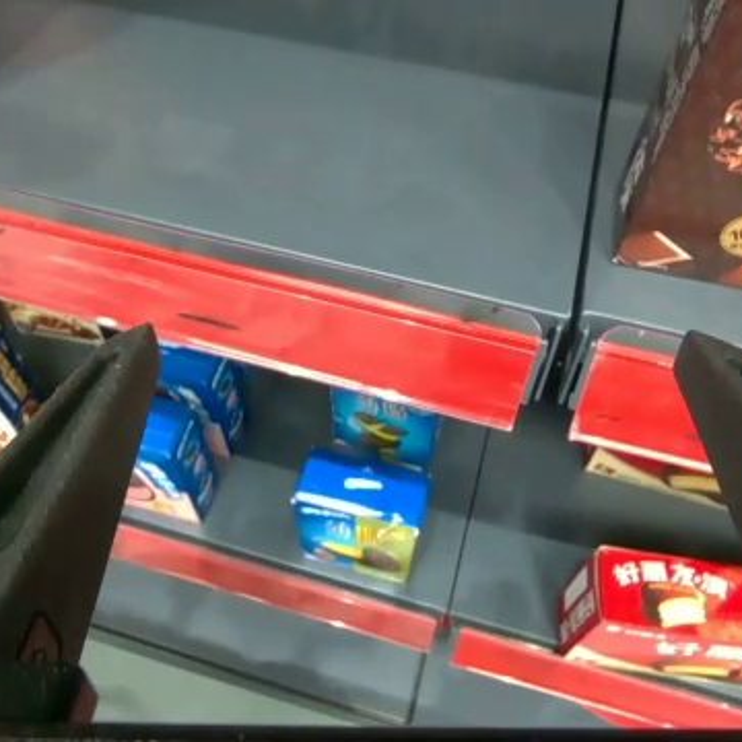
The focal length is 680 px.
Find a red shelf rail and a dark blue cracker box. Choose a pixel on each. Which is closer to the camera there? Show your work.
Red shelf rail: at (339, 336), depth ≈ 25.1 cm
Dark blue cracker box: at (361, 495), depth ≈ 48.1 cm
Depths: 25.1 < 48.1
Closer: red shelf rail
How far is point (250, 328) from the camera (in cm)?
26.1
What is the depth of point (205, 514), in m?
0.592
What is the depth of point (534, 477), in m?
0.624
